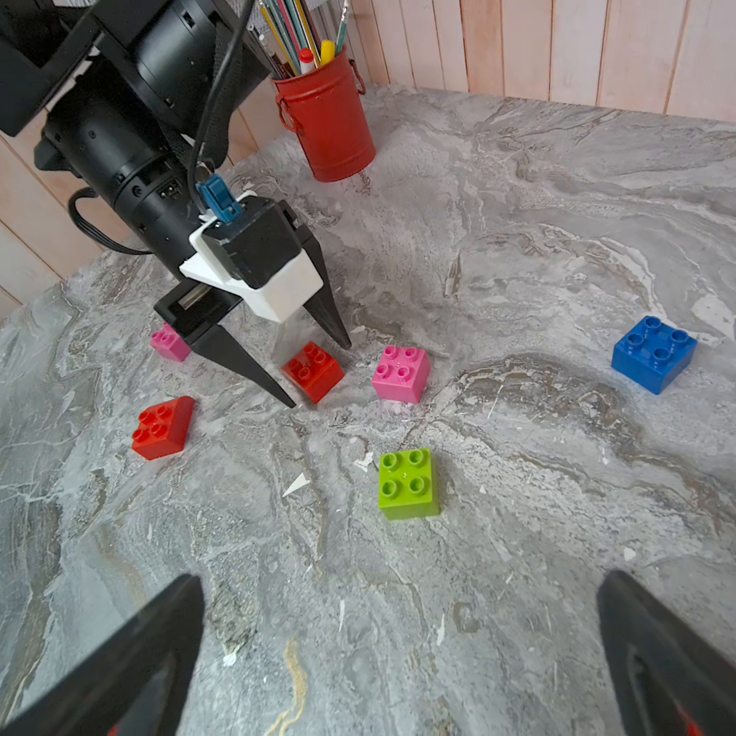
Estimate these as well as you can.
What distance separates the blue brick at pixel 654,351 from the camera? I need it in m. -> 0.242 metres
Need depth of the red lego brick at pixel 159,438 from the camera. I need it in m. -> 0.322 metres
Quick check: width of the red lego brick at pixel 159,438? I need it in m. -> 0.039 metres
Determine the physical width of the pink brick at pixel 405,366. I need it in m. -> 0.037 metres
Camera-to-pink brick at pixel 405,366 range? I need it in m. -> 0.295 metres
